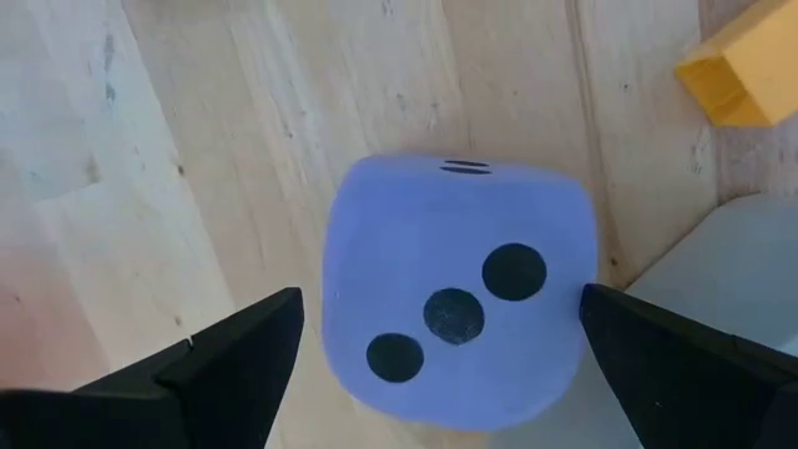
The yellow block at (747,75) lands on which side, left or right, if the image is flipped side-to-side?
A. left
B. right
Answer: A
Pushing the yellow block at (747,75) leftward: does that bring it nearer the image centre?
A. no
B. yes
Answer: B
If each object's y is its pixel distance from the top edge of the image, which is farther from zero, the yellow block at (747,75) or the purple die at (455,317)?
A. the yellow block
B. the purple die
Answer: B
